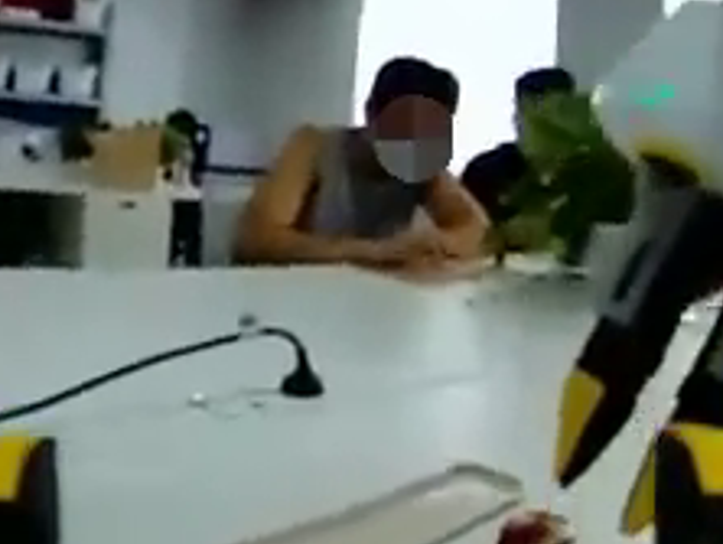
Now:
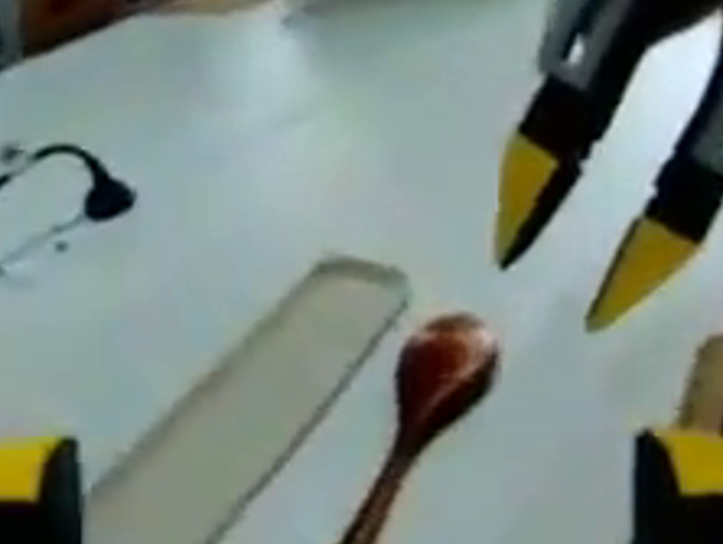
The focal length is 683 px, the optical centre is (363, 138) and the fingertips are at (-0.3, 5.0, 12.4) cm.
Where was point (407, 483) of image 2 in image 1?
out of view
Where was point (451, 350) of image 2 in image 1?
[541, 529]
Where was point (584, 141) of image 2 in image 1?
[636, 377]
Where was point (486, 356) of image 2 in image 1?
[565, 540]
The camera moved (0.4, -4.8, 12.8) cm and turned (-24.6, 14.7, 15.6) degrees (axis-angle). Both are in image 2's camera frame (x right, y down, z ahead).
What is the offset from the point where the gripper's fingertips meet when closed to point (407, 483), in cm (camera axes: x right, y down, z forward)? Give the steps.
Same point in image 1: out of view, so can't triangulate
Depth ~ 21.7 cm
Right of the camera ~ 1.6 cm
Down from the camera ~ 12.1 cm
From the fingertips = (right, down, depth) - fingertips = (1.6, 12.1, 21.7) - (-0.3, 5.0, 12.4) = (1.9, 7.1, 9.3) cm
Would the fingertips close on that exact spot? no
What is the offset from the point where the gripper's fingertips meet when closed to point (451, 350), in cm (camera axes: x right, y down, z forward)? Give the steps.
Same point in image 1: (541, 529)
Lens distortion: too large to triangulate
Depth ~ 26.5 cm
Right of the camera ~ 3.6 cm
Down from the camera ~ 8.5 cm
From the fingertips = (right, down, depth) - fingertips = (3.6, 8.5, 26.5) - (-0.3, 5.0, 12.4) = (3.9, 3.5, 14.1) cm
Would the fingertips close on that exact spot? no
